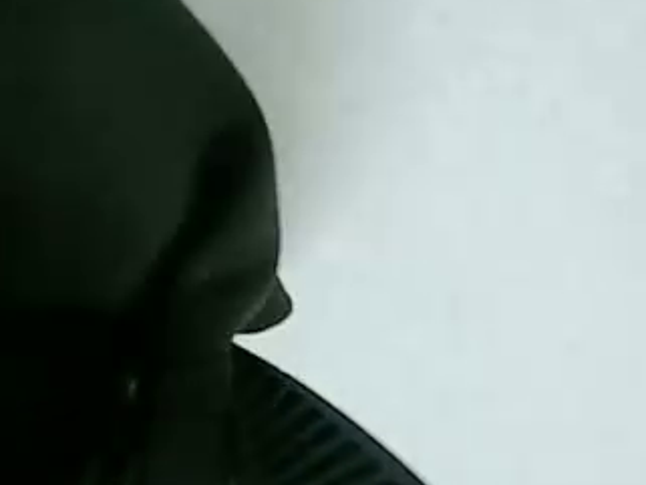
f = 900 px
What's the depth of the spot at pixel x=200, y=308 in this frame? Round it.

13 cm

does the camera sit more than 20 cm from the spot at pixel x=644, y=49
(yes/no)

no

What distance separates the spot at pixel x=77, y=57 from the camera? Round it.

12 cm

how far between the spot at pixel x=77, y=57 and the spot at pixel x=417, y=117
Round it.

5 cm

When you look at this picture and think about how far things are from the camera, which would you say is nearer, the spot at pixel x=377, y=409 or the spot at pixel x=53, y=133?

the spot at pixel x=53, y=133

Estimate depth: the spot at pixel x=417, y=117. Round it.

14 cm

